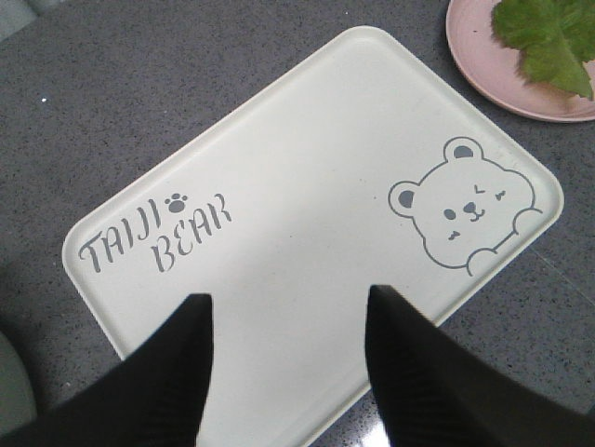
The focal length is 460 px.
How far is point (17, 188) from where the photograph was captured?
447 mm

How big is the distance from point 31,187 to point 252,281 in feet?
0.78

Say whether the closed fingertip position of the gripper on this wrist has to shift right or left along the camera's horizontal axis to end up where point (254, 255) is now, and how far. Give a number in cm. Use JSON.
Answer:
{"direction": "left", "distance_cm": 2.9}

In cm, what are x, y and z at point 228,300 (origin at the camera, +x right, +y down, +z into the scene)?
(-5.0, 8.2, 39.0)

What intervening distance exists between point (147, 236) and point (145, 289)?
48 millimetres

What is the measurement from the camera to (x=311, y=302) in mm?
384

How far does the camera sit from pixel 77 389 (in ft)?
1.24

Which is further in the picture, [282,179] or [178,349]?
[282,179]

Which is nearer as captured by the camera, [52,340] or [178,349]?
[178,349]

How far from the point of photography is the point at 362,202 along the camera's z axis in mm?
413

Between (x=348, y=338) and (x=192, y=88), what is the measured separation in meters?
0.29

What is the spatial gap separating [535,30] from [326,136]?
224mm

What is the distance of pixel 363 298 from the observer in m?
0.38

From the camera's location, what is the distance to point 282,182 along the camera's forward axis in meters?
0.42

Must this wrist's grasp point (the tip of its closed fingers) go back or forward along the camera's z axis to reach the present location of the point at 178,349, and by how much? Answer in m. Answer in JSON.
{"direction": "back", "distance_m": 0.034}

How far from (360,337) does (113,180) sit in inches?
10.61

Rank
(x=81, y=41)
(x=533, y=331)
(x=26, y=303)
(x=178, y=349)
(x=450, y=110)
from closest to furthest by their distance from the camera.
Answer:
(x=178, y=349)
(x=533, y=331)
(x=26, y=303)
(x=450, y=110)
(x=81, y=41)

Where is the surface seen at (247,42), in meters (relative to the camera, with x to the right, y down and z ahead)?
(-0.042, -0.172, 0.493)

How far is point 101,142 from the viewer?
460 mm

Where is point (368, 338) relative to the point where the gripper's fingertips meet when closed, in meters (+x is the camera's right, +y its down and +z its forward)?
(0.020, 0.004, -0.004)

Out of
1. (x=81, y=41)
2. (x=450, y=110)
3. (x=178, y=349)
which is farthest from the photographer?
(x=81, y=41)

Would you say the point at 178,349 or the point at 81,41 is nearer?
the point at 178,349

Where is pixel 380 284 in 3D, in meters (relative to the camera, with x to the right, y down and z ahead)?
(0.078, 0.067, 0.385)

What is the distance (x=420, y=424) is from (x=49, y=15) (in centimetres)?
59.3

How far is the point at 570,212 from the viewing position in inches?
15.74

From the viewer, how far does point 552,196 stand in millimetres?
399

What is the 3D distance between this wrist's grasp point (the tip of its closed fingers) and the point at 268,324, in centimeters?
26.9
